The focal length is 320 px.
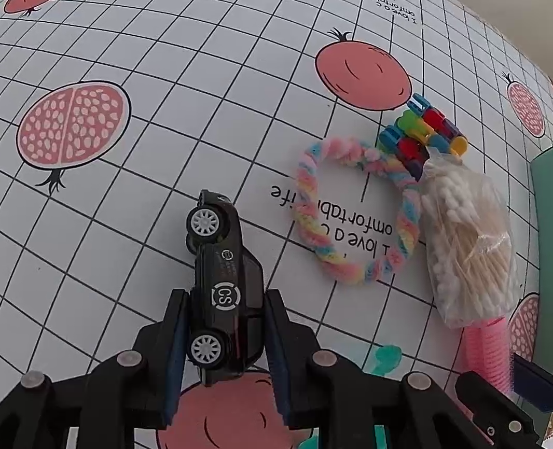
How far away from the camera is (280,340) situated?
0.090 metres

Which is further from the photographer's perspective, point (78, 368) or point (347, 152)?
point (347, 152)

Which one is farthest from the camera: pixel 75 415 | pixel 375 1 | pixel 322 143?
pixel 375 1

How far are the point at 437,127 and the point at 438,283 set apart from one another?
8.1 centimetres

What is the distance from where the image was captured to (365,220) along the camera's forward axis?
0.155 metres

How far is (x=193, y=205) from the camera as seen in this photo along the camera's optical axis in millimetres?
141

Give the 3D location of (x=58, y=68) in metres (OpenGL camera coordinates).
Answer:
(-0.131, 0.097, -0.142)

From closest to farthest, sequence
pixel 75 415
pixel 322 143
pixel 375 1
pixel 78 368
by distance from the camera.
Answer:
1. pixel 75 415
2. pixel 78 368
3. pixel 322 143
4. pixel 375 1

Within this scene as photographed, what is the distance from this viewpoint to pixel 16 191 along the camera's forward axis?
119mm

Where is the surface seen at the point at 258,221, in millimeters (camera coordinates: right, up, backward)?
(-8, 1, -145)

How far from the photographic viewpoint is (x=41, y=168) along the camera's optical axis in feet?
0.412

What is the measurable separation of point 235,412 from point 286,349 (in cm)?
5.8

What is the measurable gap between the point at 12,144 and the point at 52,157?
31 mm

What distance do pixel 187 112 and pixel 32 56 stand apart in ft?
0.409

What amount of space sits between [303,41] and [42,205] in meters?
0.188

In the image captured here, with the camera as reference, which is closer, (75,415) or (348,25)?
(75,415)

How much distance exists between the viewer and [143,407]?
6.2 centimetres

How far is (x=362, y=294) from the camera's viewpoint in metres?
0.146

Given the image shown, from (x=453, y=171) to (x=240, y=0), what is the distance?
18.4cm

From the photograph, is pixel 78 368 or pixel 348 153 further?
pixel 348 153

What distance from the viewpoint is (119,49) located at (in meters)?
0.156

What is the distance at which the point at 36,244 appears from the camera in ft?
0.381

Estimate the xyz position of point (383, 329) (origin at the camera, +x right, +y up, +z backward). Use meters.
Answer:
(0.054, -0.052, -0.145)
